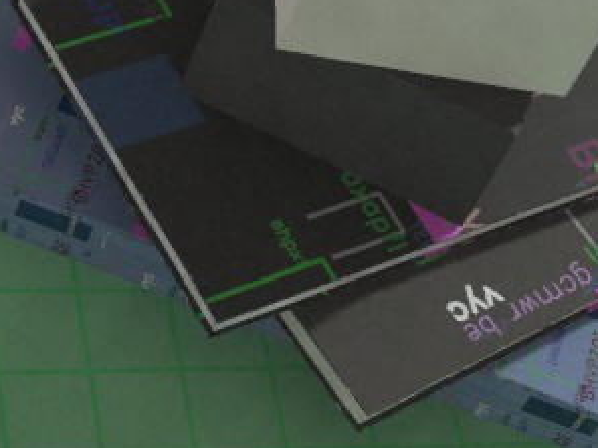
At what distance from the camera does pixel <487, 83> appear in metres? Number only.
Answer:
0.742
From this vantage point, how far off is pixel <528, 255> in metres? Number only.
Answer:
0.788
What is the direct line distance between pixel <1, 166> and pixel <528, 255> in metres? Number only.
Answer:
0.163
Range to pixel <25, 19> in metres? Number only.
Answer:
0.781
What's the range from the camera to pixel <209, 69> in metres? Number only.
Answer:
0.759
